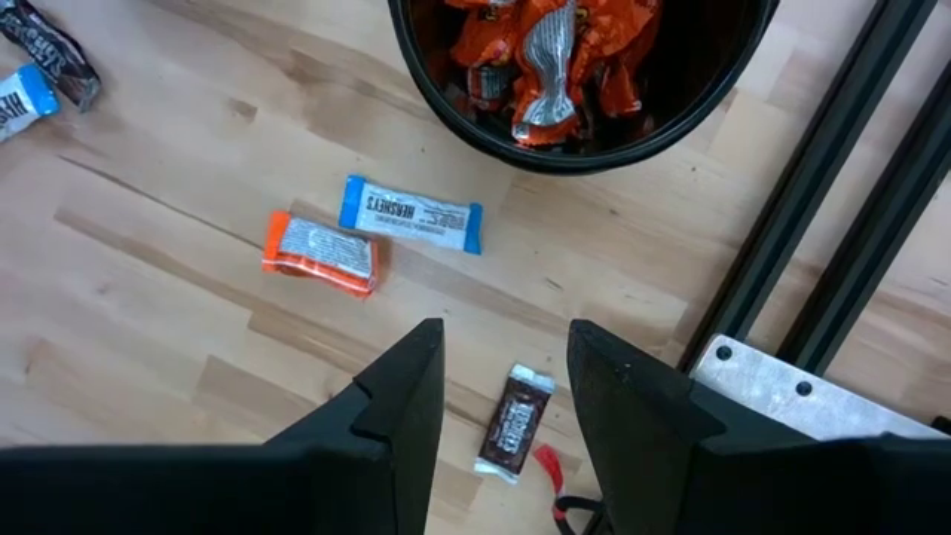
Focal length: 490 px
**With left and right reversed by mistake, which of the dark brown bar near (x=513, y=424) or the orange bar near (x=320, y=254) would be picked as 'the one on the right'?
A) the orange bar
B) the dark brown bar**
A) the orange bar

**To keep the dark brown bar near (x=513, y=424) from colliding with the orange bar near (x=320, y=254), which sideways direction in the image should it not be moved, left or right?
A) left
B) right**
A) left

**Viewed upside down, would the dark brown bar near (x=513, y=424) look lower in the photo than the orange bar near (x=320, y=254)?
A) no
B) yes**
A) no

